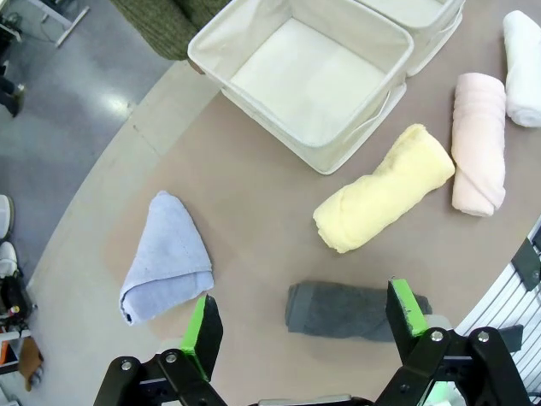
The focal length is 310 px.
Question: How far away does the surface at (17,292) sit from the point where this was shot?
Answer: Approximately 1803mm

Question: Find the depth of the surface at (467,250).
Answer: Approximately 417mm

Question: Work out how far the surface at (306,246) is from the camera's viewpoint.
Answer: Approximately 487mm

Question: How much distance separates the camera from the surface at (273,384)?
Answer: Approximately 473mm

Question: depth from camera for the surface at (252,113)
Answer: Approximately 526mm

Question: I'm wondering how far the surface at (273,384) is from the surface at (467,250).
Answer: Approximately 392mm

